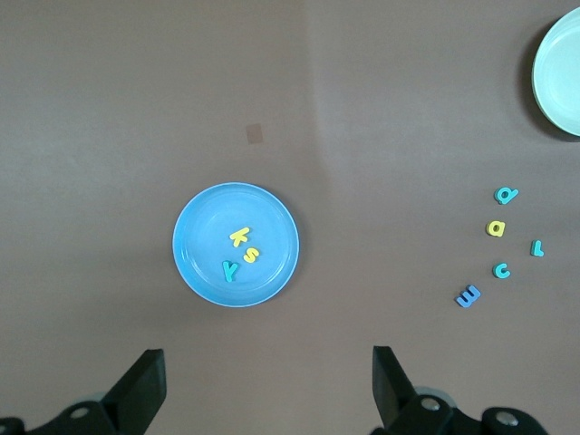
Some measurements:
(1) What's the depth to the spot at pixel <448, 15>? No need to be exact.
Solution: 21 inches
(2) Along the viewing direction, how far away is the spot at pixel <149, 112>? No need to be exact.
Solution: 22 inches
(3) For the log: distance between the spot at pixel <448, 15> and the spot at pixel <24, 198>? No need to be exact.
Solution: 29 inches
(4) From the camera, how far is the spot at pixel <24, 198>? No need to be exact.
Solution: 22 inches
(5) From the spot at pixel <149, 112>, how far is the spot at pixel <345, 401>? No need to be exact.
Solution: 23 inches
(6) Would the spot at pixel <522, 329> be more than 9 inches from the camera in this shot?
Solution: yes
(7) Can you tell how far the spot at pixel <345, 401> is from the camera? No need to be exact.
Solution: 24 inches
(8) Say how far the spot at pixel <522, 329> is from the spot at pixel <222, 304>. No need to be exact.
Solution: 20 inches
